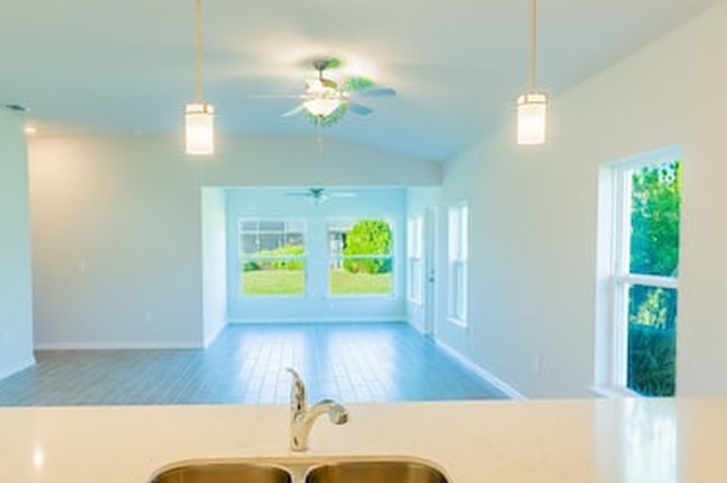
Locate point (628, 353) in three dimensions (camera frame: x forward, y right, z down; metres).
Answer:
(3.86, 1.67, 0.72)

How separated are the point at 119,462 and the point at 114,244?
6.91 m

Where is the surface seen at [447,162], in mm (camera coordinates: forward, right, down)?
(7987, 1075, -1019)

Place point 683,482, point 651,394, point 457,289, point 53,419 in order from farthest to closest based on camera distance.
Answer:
point 457,289, point 651,394, point 53,419, point 683,482

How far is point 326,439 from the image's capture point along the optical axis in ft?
5.29

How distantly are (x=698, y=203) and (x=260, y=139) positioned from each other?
579 centimetres

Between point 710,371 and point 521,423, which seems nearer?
point 521,423

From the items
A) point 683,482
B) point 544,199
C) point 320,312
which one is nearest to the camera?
point 683,482

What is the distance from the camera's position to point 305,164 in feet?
26.1

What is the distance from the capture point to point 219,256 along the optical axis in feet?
32.7

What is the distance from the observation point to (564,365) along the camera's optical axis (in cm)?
437

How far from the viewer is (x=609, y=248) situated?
12.9 ft

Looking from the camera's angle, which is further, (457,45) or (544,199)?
(544,199)

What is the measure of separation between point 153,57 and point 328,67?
126cm

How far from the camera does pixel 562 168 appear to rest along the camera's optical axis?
4.48 meters

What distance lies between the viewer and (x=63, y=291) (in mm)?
7638

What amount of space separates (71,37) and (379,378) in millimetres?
4179

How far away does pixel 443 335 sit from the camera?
8.18 m

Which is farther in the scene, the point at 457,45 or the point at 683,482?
the point at 457,45

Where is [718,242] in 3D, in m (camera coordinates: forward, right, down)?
(2.87, 1.62, 0.01)

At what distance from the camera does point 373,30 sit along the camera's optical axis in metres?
3.59

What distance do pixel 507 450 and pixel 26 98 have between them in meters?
5.60

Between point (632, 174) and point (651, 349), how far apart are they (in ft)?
3.55
